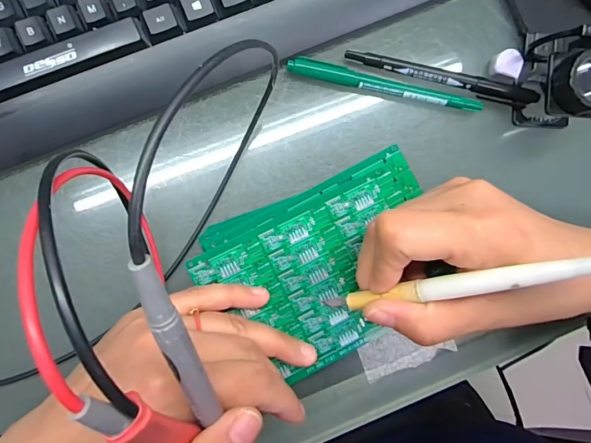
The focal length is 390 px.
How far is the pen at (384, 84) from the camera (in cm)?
27.4
